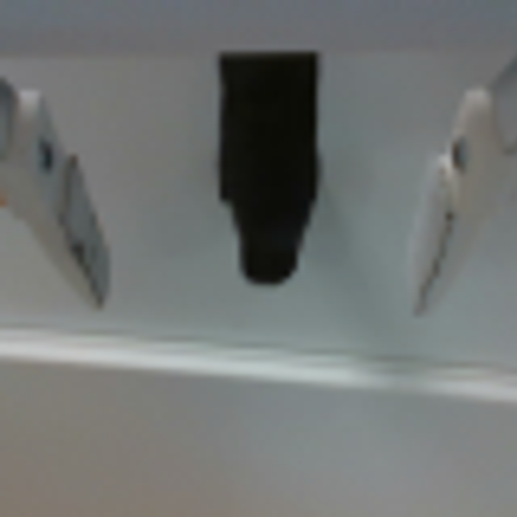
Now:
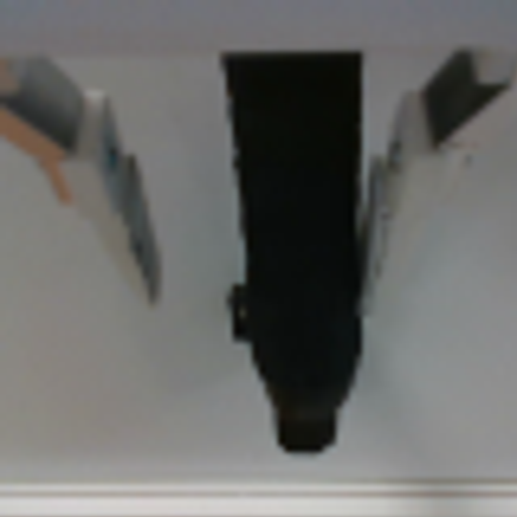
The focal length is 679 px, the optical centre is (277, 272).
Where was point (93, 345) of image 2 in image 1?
[96, 199]
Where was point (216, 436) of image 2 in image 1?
[198, 297]
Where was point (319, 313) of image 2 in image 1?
[274, 143]
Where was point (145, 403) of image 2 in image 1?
[138, 260]
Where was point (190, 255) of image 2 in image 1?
[184, 119]
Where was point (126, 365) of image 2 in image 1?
[123, 221]
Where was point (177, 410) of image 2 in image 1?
[166, 269]
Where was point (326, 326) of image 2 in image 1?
[279, 156]
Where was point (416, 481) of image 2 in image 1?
[372, 357]
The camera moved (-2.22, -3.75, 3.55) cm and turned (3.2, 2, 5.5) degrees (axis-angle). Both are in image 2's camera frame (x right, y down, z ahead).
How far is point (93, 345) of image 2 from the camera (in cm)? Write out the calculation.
Same point in image 1: (96, 199)
Lens distortion: small
Without the rotation = (96, 199) rotated by (-3.2, -2, -5.5) degrees = (67, 255)
Shift in y = 255 − 345 = -90 px
Pixels from centre = 255 − 272 = -17 px
Depth = (focal length × move down − pixels from centre × move ahead) ÷ shift = (679 × (-3.75) − (-17) × 3.55) ÷ (-90) = (-2546.25 − (-60.35)) ÷ (-90) = -2485.9 ÷ (-90) = 27.6 cm
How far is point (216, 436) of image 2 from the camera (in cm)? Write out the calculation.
Same point in image 1: (198, 297)
Lens distortion: small
Without the rotation = (198, 297) rotated by (-3.2, -2, -5.5) degrees = (178, 344)
Shift in y = 344 − 436 = -92 px
Pixels from centre = 344 − 272 = 72 px
Depth = (focal length × move down − pixels from centre × move ahead) ÷ shift = (679 × (-3.75) − 72 × 3.55) ÷ (-92) = (-2546.25 − 255.6) ÷ (-92) = -2801.85 ÷ (-92) = 30.5 cm
